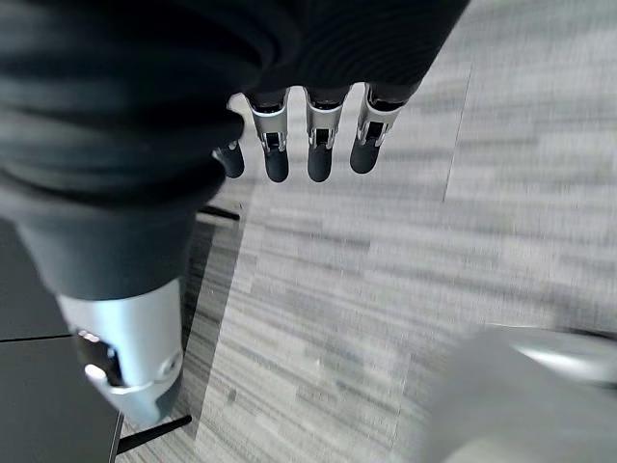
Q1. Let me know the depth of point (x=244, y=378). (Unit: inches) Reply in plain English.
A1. About 35.5 in.

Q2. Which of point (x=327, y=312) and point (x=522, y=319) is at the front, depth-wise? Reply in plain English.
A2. Point (x=522, y=319) is closer to the camera.

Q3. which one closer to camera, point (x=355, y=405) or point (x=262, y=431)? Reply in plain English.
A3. Going with point (x=355, y=405).

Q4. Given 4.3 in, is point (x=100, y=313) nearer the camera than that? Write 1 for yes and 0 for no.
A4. 1

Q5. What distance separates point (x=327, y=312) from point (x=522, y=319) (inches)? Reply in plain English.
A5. approx 15.4 in

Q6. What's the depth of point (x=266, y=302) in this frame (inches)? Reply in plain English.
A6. Its depth is about 34.8 in.

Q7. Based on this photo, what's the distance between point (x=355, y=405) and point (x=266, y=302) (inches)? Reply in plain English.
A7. Approximately 13.9 in.

